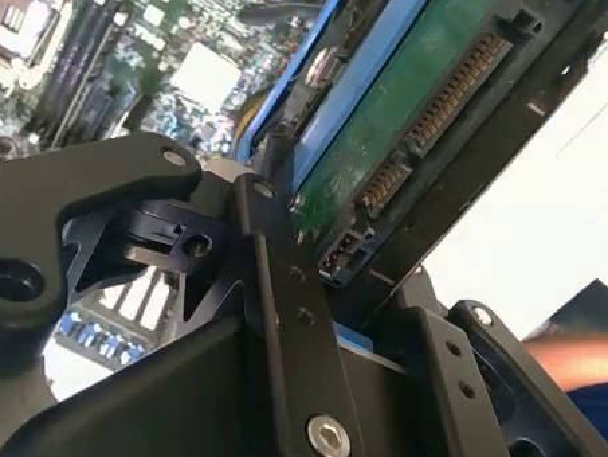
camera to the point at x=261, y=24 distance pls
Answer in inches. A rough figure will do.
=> Roughly 17 inches
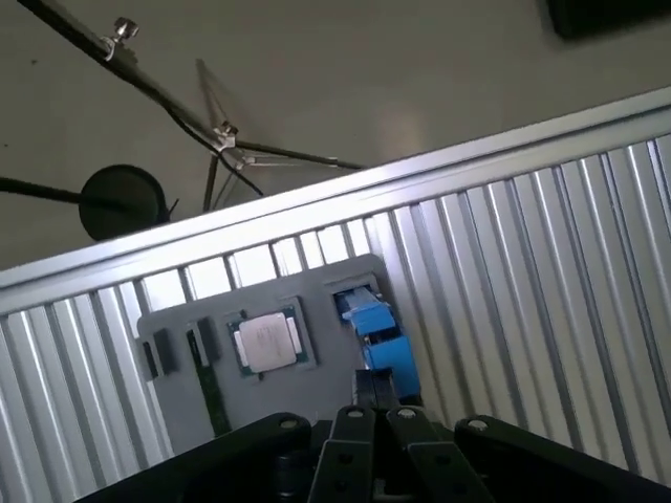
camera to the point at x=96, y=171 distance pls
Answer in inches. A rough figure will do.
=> Roughly 45 inches
